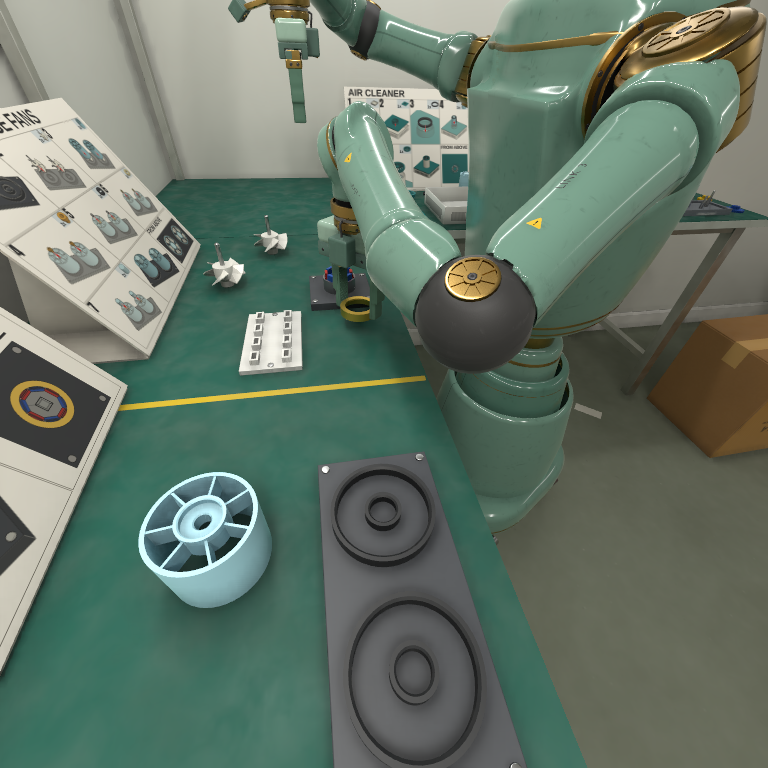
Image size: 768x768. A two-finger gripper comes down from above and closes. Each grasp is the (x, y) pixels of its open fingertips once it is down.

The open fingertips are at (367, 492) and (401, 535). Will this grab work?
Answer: Yes

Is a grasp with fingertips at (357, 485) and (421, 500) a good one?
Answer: No

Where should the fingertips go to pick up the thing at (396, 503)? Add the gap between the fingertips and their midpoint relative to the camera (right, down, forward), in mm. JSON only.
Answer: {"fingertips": [[353, 512], [412, 514]], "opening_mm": 55, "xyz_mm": [-1, 121, 336]}

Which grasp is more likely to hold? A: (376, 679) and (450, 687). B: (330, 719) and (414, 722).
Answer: A

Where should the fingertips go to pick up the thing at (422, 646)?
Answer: [[377, 650], [452, 697]]

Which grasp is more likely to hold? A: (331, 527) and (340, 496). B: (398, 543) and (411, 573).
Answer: B

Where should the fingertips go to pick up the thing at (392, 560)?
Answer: [[414, 514], [445, 516]]

